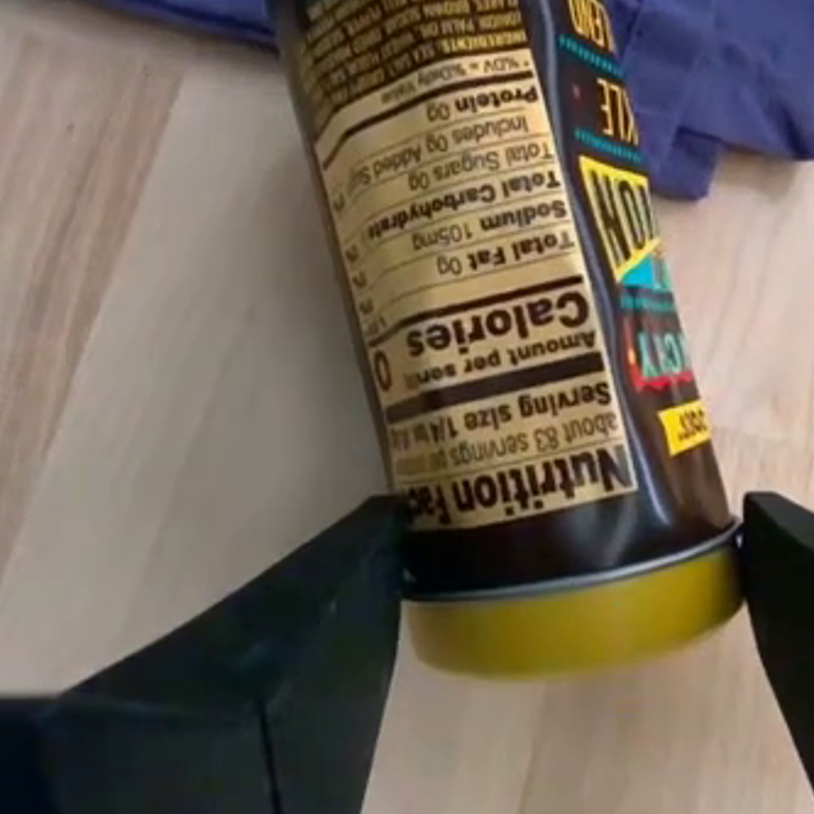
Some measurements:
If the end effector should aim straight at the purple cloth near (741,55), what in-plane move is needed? 1.3 inches right, then 2.5 inches up
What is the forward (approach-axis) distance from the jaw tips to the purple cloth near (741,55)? 2.2 inches
